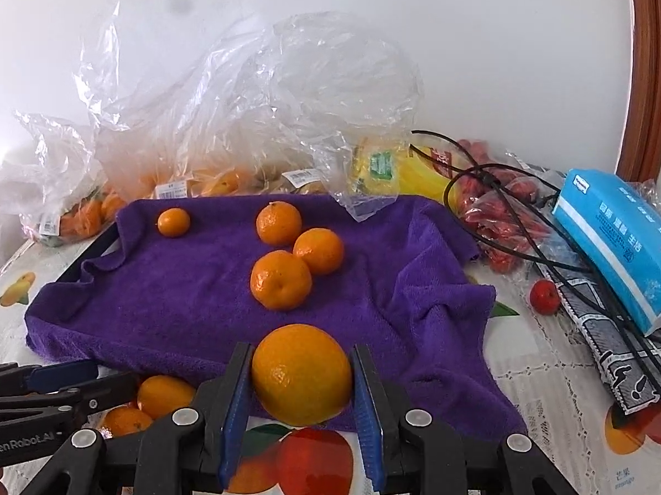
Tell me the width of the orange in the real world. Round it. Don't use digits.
Three centimetres.
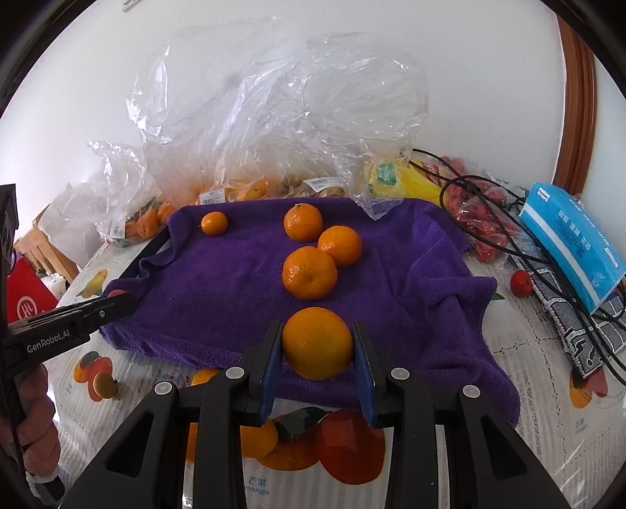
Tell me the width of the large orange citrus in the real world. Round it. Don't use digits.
Three centimetres.
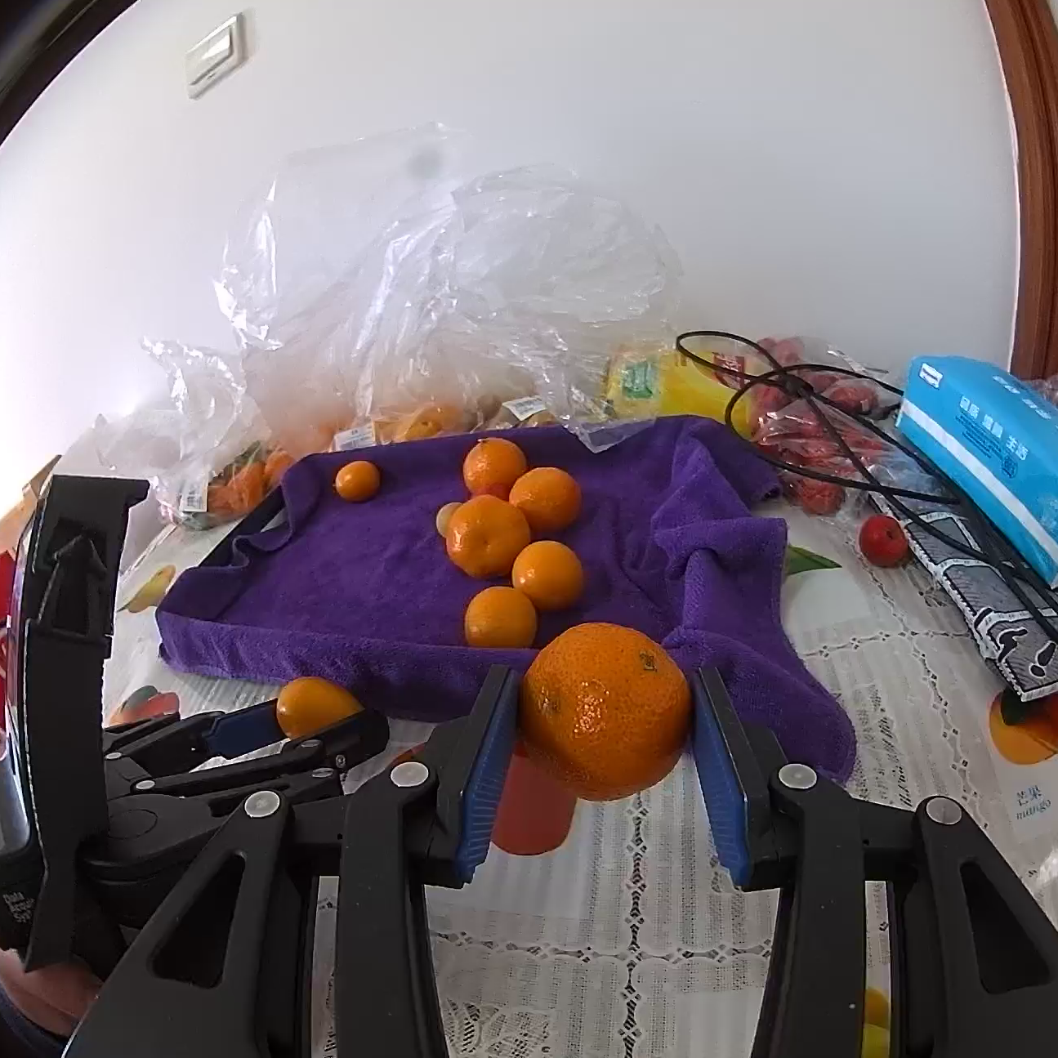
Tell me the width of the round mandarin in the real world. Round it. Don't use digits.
Four centimetres.
